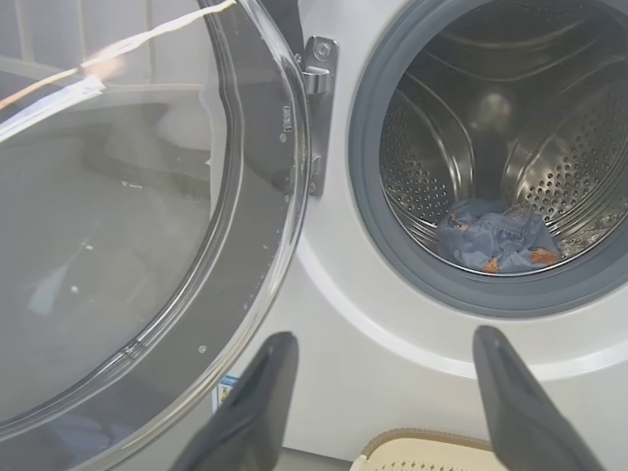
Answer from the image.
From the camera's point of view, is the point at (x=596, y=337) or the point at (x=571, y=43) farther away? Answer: The point at (x=571, y=43)
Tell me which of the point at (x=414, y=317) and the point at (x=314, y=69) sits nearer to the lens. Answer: The point at (x=314, y=69)
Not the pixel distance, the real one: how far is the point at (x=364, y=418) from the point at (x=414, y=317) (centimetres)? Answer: 15.7 centimeters
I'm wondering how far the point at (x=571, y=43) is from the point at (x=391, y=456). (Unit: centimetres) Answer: 57.1 centimeters
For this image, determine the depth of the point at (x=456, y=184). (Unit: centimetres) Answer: 69.5 centimeters
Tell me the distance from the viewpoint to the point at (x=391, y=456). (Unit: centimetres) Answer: 48.0 centimeters
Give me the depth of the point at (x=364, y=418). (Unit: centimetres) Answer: 52.7 centimeters
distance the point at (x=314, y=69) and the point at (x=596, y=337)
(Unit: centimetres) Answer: 38.5 centimeters
